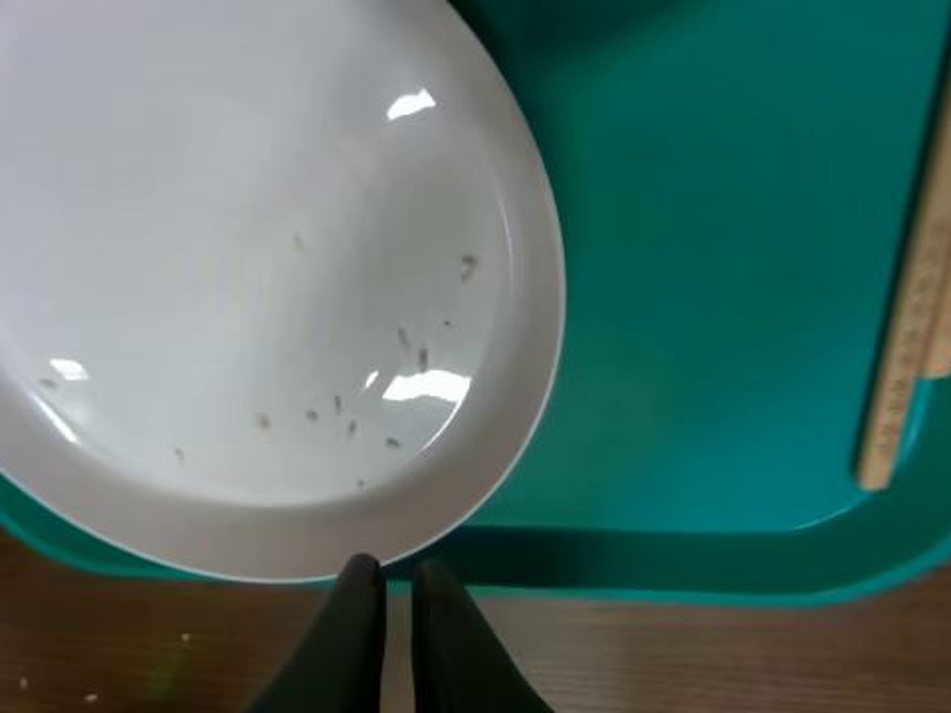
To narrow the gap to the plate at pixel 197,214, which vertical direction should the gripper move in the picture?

Up

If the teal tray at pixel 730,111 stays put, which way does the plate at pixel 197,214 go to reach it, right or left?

Right

